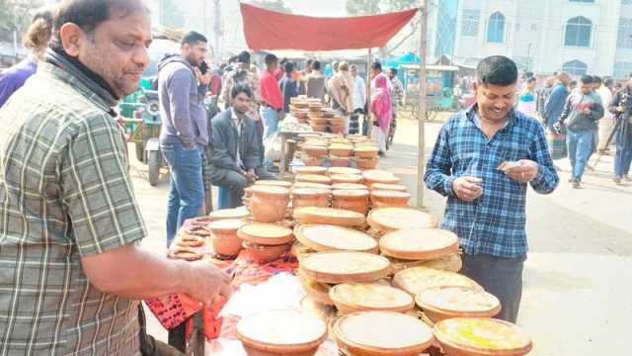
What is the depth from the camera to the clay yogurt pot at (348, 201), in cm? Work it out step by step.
Edge pixels: (331, 200), (369, 202)
Actual size across the line of sight ≈ 19.2 cm
Size in the image = √((369 − 331)² + (202 − 200)²) = 38 px
Focal length ≈ 530 px
Depth = focal length × actual size / size in the image = 530 × 19.2 / 38 = 267.8 cm
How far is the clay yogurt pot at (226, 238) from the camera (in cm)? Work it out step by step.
Edge pixels: (226, 219), (226, 258)
Actual size across the line of sight ≈ 19.2 cm
Size in the image = 258 − 219 = 39 px
Depth = focal length × actual size / size in the image = 530 × 19.2 / 39 = 260.9 cm
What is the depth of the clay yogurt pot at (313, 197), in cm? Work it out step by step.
Edge pixels: (291, 198), (330, 196)
Actual size across the line of sight ≈ 19.8 cm
Size in the image = √((330 − 291)² + (198 − 196)²) = 39 px
Depth = focal length × actual size / size in the image = 530 × 19.8 / 39 = 269.1 cm
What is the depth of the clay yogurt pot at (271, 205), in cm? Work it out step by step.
Edge pixels: (248, 199), (289, 199)
Actual size across the line of sight ≈ 20.1 cm
Size in the image = 289 − 248 = 41 px
Depth = focal length × actual size / size in the image = 530 × 20.1 / 41 = 259.8 cm
